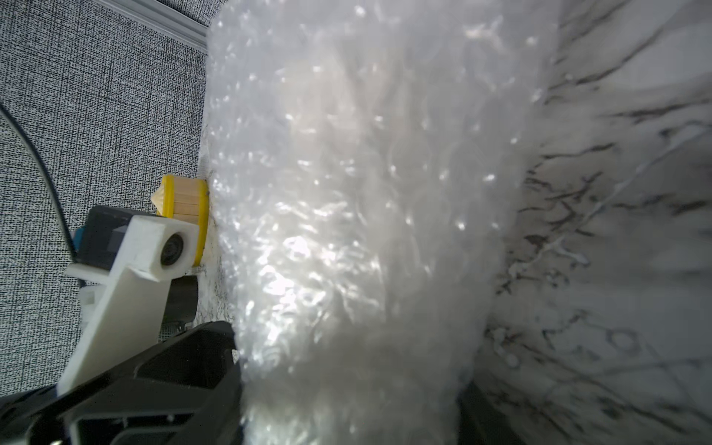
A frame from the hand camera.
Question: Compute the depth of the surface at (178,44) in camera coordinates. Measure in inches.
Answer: 23.2

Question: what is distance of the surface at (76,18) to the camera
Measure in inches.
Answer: 19.2

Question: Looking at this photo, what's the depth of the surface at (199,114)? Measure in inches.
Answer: 24.5

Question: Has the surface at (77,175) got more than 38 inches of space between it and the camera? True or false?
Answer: false

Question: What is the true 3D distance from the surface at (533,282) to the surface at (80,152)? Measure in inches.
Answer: 29.3

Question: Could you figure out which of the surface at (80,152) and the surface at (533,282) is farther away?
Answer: surface at (80,152)

